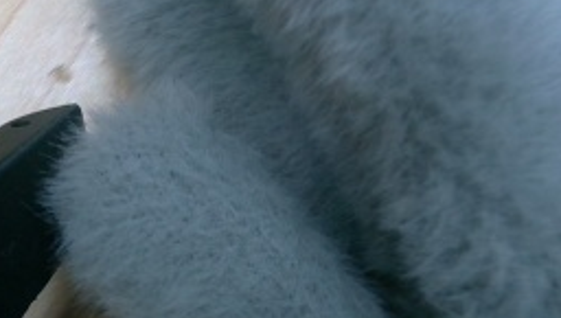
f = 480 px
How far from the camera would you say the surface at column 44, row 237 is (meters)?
0.071 meters.
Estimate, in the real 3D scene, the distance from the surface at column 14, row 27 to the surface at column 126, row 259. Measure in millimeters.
66 millimeters.
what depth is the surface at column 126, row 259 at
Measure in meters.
0.068 meters.
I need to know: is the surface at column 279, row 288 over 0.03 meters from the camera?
Yes.
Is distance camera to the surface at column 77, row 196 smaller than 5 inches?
Yes.
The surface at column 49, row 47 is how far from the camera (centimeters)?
10.3 centimeters.
